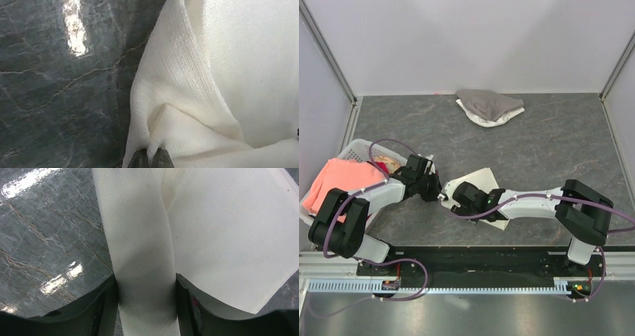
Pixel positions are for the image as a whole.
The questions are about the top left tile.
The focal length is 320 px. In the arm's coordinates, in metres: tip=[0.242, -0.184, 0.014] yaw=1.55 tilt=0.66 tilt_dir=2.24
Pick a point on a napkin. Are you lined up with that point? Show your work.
Napkin: pixel (282, 42)
Going straight down, the gripper lands at: (144, 149)
Offset right in the picture ≈ 0.085 m
Offset up in the picture ≈ 0.041 m
Picture right, in the arm's axes = (cos(yaw), sin(yaw)) = (cos(1.55), sin(1.55)) = (0.021, 1.000)
Picture up, in the arm's axes = (-sin(yaw), cos(yaw)) = (-1.000, 0.021)
Move = offset right × picture right + offset up × picture up = 0.085 × (0.021, 1.000) + 0.041 × (-1.000, 0.021) = (-0.039, 0.086) m
Goal = tip + move = (0.242, -0.184) + (-0.039, 0.086) = (0.203, -0.098) m
Distance to move = √((-0.039)² + 0.086²) = 0.094 m
Lined up (within 0.02 m)? 0.094 ≥ 0.02, so no
